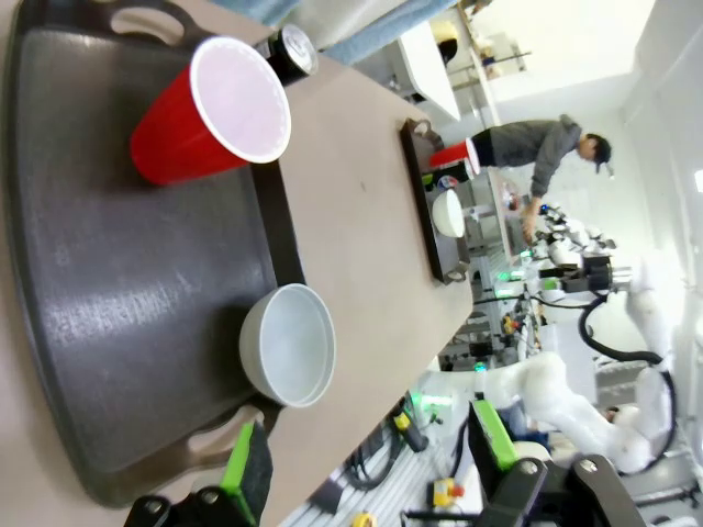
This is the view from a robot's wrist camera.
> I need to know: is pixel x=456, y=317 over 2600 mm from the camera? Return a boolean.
False
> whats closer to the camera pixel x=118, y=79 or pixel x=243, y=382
Pretty sure it's pixel x=118, y=79.
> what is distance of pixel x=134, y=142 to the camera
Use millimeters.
About 278 mm.
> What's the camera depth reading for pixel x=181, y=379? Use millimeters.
310 mm, roughly.
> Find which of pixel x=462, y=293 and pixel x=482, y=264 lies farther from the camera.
Pixel x=482, y=264 lies farther out.
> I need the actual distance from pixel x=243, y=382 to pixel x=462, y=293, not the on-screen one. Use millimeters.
Just about 946 mm.
